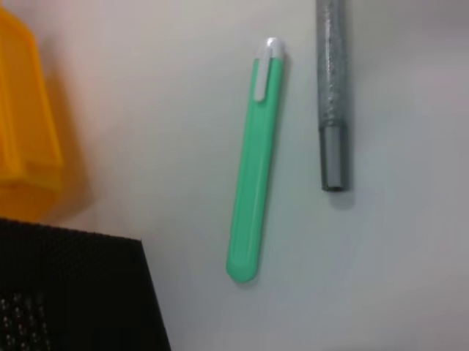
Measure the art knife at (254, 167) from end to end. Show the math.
Actual span ≈ 13.1 cm
Edge pixels: (240, 282), (271, 37)
Span in pixels = sqrt((271 - 240)^2 + (282 - 37)^2) = 247 px
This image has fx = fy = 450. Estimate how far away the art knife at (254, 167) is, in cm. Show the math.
Depth = focal length * actual span / span in pixels = 450 * 13.1 / 247 = 23.9 cm
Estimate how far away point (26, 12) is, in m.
0.356
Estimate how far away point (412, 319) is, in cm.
19.1
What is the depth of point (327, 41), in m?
0.224
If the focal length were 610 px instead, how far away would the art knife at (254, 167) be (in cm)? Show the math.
Depth = focal length * actual span / span in pixels = 610 * 13.1 / 247 = 32.4 cm
